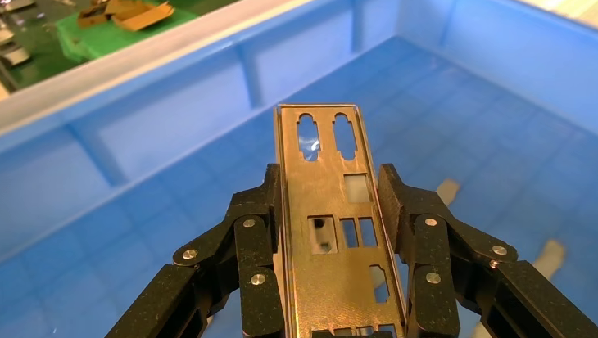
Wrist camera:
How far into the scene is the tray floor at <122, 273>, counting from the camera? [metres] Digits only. 0.213
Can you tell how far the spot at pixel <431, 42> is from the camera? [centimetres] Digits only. 34.2
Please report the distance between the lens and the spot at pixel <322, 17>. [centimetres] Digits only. 28.2
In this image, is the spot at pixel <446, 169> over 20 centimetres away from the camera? yes
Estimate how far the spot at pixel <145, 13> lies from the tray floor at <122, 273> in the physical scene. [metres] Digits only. 1.990
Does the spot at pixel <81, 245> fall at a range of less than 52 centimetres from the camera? yes
